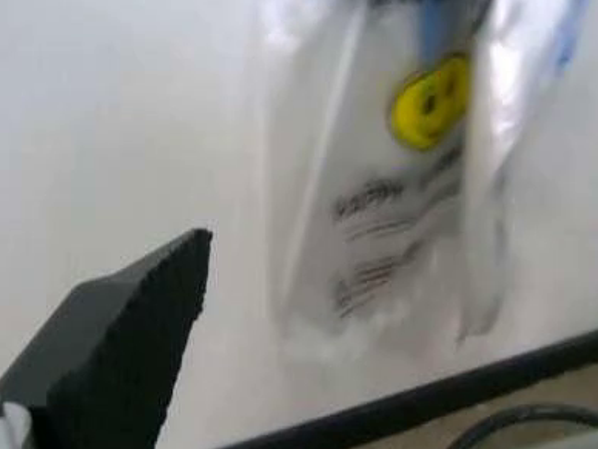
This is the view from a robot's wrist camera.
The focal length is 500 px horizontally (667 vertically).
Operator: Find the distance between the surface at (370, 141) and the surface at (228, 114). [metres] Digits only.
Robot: 0.12
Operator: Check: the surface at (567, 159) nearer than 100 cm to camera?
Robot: yes
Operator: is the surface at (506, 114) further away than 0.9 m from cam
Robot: no
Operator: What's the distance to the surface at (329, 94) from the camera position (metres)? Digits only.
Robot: 0.40
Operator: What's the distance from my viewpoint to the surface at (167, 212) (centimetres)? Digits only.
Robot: 45
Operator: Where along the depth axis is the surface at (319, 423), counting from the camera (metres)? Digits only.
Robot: 0.60
